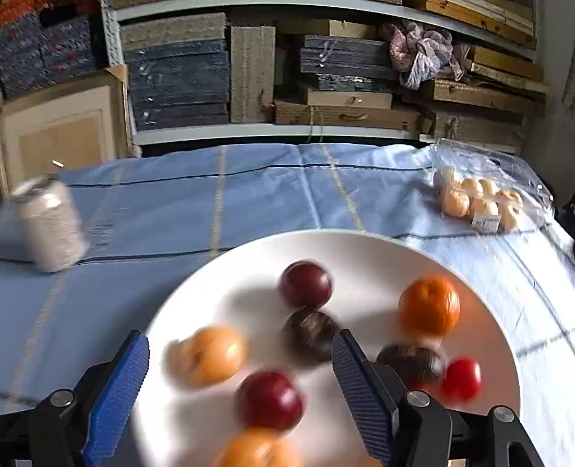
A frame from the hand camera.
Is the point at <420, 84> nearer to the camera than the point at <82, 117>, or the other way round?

the point at <82, 117>

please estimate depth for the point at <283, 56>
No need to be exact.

119cm

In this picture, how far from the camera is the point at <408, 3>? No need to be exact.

96cm

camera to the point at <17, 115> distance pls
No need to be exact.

87cm

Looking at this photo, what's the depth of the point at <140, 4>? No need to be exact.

84cm

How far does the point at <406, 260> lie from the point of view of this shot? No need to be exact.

27cm

